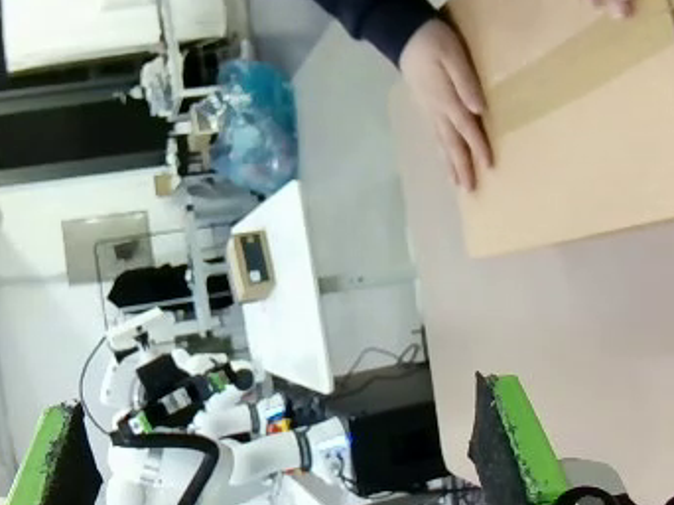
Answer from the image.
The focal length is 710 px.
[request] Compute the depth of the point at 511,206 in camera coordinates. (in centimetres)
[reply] 63.1
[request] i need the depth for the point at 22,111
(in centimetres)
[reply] 439.5
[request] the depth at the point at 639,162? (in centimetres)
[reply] 45.0
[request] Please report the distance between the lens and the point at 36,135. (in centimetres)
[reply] 441.0
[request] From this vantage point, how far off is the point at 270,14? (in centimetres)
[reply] 408.0
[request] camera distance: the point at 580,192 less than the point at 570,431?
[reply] yes
